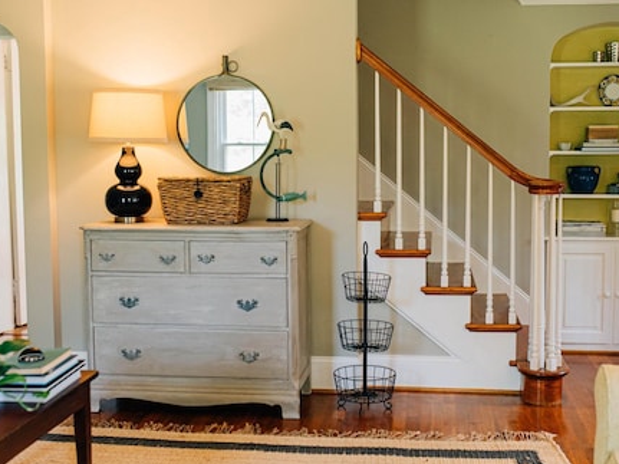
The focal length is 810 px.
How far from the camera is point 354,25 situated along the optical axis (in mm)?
4169

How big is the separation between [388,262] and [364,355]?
1.72 ft

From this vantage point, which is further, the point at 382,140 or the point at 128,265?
the point at 382,140

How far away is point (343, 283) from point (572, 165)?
2015 mm

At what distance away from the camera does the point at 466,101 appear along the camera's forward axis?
5220 mm

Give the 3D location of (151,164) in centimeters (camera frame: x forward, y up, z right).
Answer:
(439, 36, -85)

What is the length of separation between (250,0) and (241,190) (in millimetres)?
1013

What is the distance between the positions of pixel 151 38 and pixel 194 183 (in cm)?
88

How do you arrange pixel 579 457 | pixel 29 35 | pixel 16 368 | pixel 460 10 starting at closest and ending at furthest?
pixel 16 368, pixel 579 457, pixel 29 35, pixel 460 10

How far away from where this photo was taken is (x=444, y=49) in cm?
520

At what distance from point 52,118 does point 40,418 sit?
2.39 metres

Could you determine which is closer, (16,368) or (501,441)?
(16,368)

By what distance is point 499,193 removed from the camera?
526 centimetres

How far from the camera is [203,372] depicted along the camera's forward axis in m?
3.98

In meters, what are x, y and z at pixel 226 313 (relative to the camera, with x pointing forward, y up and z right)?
(3.94, -0.39, -0.40)

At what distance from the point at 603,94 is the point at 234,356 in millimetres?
2997

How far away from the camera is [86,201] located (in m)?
4.43

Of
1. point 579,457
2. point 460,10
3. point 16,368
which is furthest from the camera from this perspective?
point 460,10

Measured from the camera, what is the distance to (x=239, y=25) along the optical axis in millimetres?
4238

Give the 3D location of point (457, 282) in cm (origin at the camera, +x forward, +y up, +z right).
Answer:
(445, -28, 81)

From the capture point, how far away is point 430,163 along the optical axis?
17.4ft

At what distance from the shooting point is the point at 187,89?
14.1 ft

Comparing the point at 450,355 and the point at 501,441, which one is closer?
the point at 501,441
